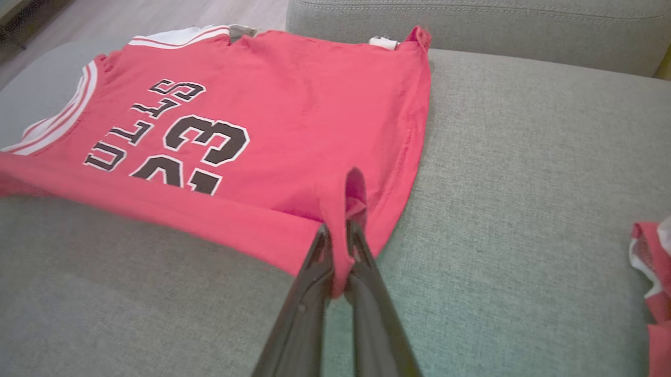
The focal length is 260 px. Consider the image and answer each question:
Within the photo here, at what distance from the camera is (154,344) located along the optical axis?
16.6cm

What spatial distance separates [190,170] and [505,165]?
0.784ft

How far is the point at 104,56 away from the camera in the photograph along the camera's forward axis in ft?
1.033

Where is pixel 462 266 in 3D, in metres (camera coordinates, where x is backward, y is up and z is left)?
(-0.155, -0.035, -0.076)

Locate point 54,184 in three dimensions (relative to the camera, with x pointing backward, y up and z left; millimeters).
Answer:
(-207, 21, 237)

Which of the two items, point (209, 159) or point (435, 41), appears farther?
point (435, 41)

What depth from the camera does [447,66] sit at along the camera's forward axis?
248 mm

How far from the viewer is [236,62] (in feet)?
0.885

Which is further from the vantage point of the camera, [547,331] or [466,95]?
[466,95]

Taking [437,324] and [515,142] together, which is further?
[515,142]

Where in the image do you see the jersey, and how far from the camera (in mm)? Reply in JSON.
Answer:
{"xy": [293, 120], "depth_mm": 219}

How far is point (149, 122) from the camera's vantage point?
24.1cm

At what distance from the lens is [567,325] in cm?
13.6

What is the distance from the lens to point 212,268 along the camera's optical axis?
7.04 inches

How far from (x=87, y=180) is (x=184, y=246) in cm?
10.3

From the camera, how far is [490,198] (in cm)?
17.1

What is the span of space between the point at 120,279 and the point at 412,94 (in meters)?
0.267

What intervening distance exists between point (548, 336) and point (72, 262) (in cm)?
33.9
